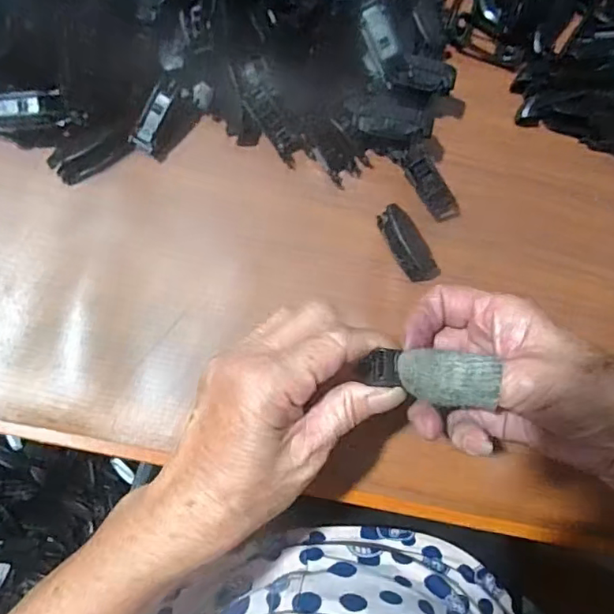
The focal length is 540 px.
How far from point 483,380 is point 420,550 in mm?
241

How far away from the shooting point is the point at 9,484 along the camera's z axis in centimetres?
80.5

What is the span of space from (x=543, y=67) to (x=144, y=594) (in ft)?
1.296

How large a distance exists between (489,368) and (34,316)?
266mm

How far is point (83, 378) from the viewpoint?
0.333 meters

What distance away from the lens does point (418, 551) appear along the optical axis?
16.19 inches

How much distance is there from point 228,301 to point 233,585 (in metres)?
0.212

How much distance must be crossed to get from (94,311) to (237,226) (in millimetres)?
103

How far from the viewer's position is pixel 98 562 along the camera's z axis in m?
0.230

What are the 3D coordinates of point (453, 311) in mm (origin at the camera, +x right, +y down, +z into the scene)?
(75, 3, 274)

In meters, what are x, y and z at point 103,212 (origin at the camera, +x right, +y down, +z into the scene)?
(-0.126, -0.058, 0.355)

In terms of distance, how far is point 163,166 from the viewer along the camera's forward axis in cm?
36.1

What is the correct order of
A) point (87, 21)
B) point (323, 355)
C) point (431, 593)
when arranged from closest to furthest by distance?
point (323, 355)
point (87, 21)
point (431, 593)

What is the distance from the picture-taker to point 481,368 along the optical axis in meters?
0.236

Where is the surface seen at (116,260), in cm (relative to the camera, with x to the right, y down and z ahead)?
(-11.7, -2.8, 34.7)

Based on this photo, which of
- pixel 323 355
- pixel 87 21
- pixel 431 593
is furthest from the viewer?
pixel 431 593

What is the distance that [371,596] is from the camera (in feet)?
1.177

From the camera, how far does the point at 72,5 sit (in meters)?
0.317

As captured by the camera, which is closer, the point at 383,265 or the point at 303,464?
the point at 303,464

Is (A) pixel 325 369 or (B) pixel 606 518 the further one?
(B) pixel 606 518

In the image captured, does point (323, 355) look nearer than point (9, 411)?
Yes

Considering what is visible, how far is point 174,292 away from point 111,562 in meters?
0.166

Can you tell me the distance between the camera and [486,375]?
23.4 cm
